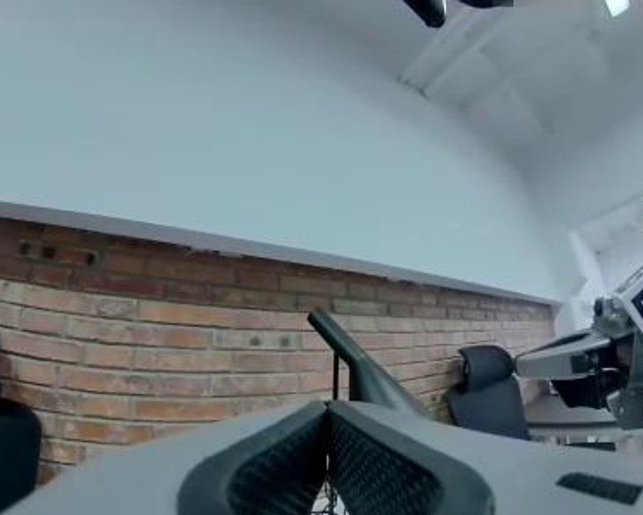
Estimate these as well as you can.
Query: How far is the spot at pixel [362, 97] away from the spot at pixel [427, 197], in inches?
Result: I'd say 22.7 inches.
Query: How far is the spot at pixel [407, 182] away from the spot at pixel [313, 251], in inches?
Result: I'd say 23.6 inches.
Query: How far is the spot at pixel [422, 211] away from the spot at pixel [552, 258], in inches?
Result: I'd say 77.5 inches.
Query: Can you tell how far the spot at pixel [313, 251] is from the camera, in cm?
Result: 70.3 centimeters, roughly.
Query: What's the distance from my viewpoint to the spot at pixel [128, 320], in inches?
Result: Maybe 21.2 inches.
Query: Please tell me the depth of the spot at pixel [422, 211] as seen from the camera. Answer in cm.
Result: Roughly 103.3 centimeters from the viewpoint.
